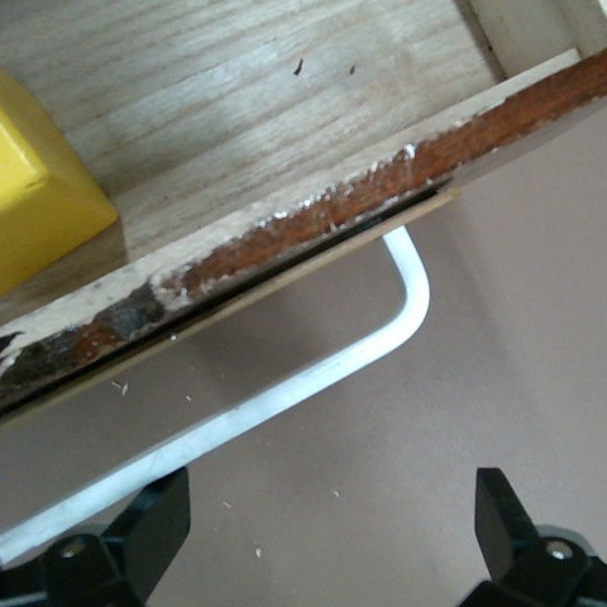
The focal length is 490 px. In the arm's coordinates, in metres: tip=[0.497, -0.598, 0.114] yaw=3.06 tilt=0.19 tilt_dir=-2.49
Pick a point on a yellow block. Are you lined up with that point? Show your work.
Yellow block: pixel (27, 201)
Where the gripper would land: (315, 425)
Gap right in the image ≈ -0.079 m
Gap up in the image ≈ 0.090 m
Image right, in the arm's axes = (cos(yaw), sin(yaw)) = (cos(3.06), sin(3.06)) = (-0.997, 0.082)
Image up, in the arm's axes = (-sin(yaw), cos(yaw)) = (-0.082, -0.997)
Move = gap right × image right + gap up × image up = -0.079 × (-0.997, 0.082) + 0.090 × (-0.082, -0.997) = (0.071, -0.096) m
New position = tip + move = (0.497, -0.598) + (0.071, -0.096) = (0.568, -0.694) m
Length of the move = √(0.071² + (-0.096)²) = 0.119 m
Lined up (within 0.02 m)? 0.119 ≥ 0.02, so no
